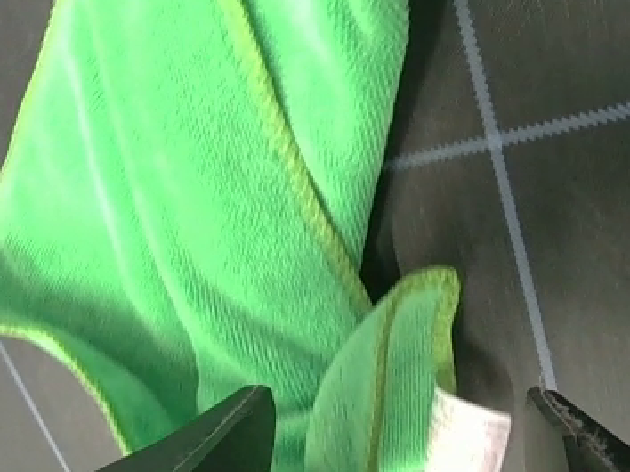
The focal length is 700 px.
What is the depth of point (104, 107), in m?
0.19
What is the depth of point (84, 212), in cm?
21.4
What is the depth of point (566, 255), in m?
0.17
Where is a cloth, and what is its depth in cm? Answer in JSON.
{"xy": [169, 232], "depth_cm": 18.6}
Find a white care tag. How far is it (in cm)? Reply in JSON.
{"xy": [467, 431], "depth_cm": 18.0}
